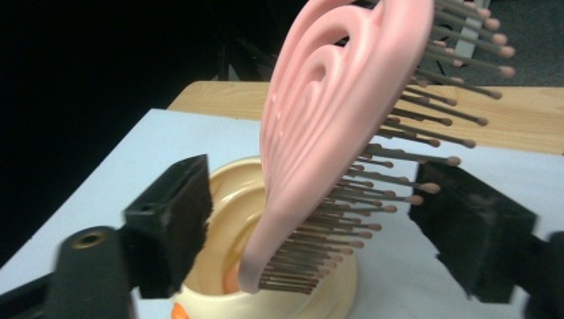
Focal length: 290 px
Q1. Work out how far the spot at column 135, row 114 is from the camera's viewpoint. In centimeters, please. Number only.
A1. 109.5

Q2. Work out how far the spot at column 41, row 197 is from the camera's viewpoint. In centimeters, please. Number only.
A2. 89.5

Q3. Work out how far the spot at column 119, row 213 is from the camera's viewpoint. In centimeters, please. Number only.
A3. 35.0

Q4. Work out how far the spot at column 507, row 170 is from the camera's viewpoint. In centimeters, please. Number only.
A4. 21.5

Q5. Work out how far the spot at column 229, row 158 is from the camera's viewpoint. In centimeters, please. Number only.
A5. 34.0

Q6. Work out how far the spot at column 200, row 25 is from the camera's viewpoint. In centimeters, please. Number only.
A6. 125.3

